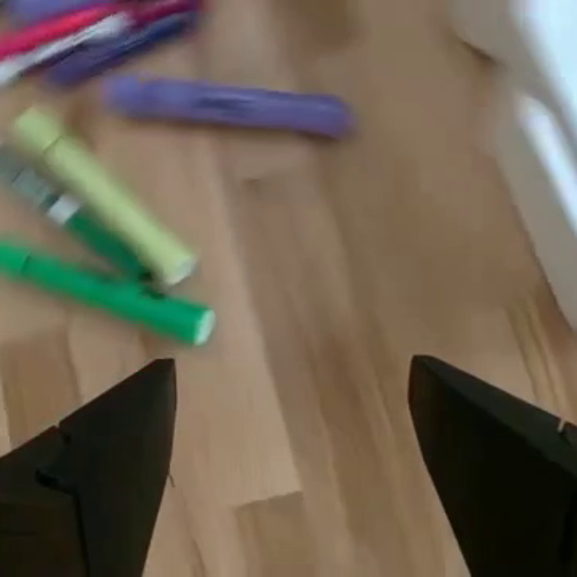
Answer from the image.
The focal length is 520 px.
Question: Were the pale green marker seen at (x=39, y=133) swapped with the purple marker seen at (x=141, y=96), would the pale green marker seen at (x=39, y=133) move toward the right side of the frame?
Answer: Yes

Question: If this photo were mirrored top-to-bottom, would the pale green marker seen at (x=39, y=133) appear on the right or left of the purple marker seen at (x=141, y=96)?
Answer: Left

